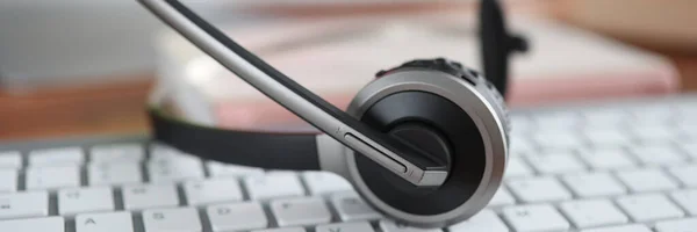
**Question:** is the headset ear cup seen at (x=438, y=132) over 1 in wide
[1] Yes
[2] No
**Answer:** [1]

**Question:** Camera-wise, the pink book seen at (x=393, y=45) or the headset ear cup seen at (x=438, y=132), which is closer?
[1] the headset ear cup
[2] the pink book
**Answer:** [1]

